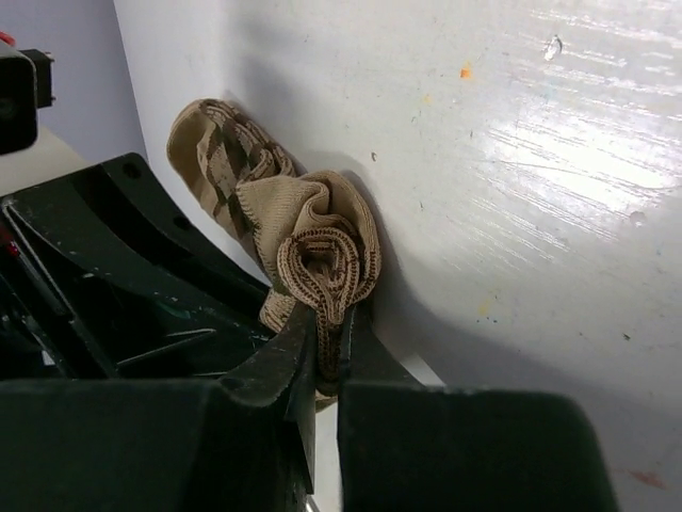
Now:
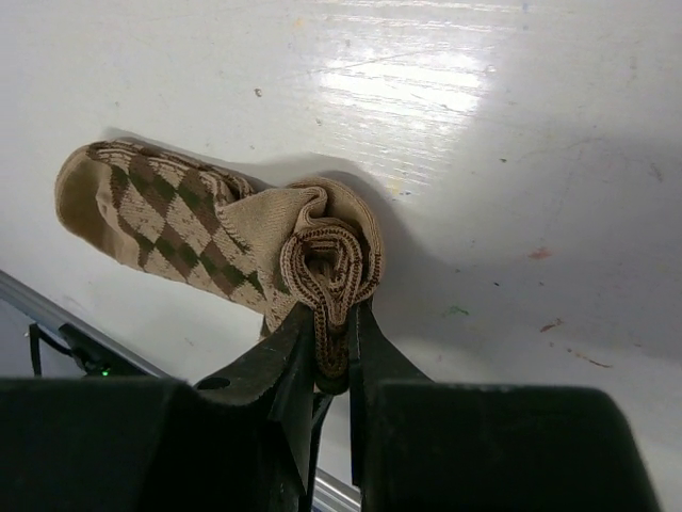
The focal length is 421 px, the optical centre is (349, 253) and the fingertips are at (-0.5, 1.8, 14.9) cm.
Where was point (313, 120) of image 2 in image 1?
[417, 202]
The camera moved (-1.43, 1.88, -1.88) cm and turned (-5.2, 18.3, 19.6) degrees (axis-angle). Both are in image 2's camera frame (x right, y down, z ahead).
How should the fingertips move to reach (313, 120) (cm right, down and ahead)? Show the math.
Same point in image 1: (417, 202)
Lens distortion: small
Without the rotation = (417, 202) rotated by (5.2, -18.3, -19.6) degrees = (256, 165)
Parallax in x = 256 - 313 = -57 px
Pixels from centre = 256 - 349 = -93 px
Depth = (focal length * move right - pixels from centre * move ahead) / parallax = (421 * (-1.43) - (-93) * (-1.88)) / (-57) = (-602.03 - 174.84) / (-57) = -776.87 / (-57) = 13.6 cm
Right of the camera = (x - centre x) * depth / focal length = (313 - 349) * 13.6 / 421 = -1.2 cm
Down from the camera = (y - centre y) * depth / focal length = (120 - 253) * 13.6 / 421 = -4.3 cm
Offset = (right, down, depth) - fingertips = (-1.2, -4.3, 13.6) - (-0.5, 1.8, 14.9) = (-0.7, -6.1, -1.3) cm
Between the fingers? no
